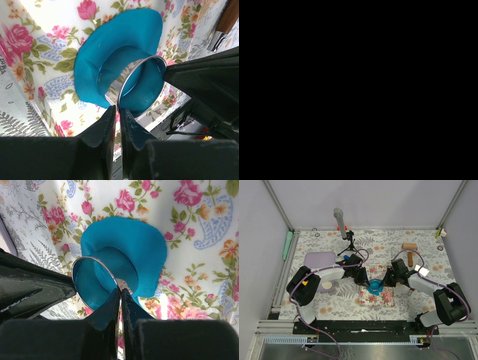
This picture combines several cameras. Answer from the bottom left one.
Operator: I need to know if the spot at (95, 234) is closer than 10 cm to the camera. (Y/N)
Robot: N
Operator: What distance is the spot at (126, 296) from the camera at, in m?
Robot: 0.116 m
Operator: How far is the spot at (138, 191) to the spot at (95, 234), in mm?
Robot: 68 mm
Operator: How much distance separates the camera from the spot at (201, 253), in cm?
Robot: 12.9 cm
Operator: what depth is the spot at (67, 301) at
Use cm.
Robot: 31.8 cm
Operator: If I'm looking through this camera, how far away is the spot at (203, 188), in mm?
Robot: 109 mm
